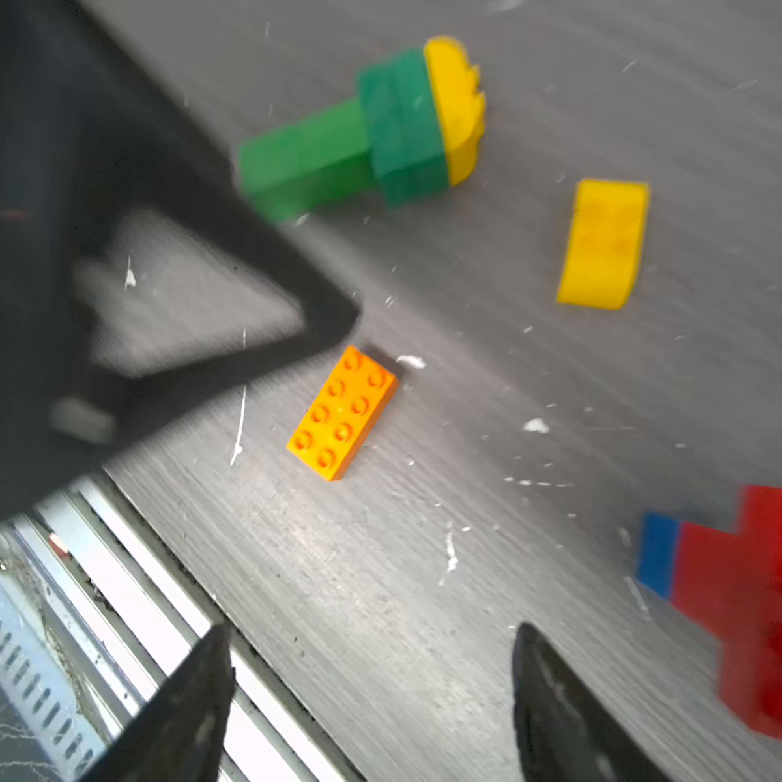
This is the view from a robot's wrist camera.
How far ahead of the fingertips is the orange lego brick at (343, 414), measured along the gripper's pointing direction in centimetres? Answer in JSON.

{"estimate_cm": 14}

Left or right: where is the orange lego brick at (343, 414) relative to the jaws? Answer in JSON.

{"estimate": "left"}

